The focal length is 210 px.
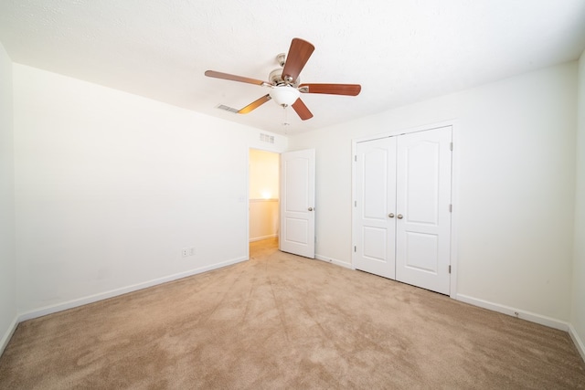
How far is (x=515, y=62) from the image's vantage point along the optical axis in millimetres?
1901

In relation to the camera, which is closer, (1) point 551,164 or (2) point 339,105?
(1) point 551,164

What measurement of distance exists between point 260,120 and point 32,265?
315 cm

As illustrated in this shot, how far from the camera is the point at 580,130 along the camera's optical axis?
1.75 meters

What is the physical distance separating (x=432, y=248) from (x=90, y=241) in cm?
409

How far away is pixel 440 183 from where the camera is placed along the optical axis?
2557 mm

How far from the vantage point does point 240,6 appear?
1377mm

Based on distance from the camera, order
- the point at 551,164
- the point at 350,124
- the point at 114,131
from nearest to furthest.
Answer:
the point at 551,164 → the point at 114,131 → the point at 350,124

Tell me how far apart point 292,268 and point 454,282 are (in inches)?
83.8

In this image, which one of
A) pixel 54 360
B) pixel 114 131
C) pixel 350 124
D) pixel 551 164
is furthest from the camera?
pixel 350 124

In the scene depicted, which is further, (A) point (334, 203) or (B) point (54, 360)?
(A) point (334, 203)

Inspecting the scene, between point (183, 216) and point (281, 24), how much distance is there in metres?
2.66

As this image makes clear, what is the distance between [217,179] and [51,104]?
190 cm

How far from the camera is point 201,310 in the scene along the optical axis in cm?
217

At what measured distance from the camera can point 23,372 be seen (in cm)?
141

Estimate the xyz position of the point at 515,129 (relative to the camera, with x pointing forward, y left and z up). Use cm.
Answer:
(210, -228, 67)

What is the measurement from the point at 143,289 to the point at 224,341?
5.36 ft

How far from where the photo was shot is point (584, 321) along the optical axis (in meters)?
1.58

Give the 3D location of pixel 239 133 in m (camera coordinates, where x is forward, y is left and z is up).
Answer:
(3.63, 0.95, 1.08)

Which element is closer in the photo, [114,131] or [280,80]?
[280,80]

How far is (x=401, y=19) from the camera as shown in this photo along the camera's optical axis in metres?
1.46

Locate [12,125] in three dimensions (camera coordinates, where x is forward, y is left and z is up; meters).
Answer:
(1.92, 2.63, 0.65)

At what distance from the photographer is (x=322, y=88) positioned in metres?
1.71
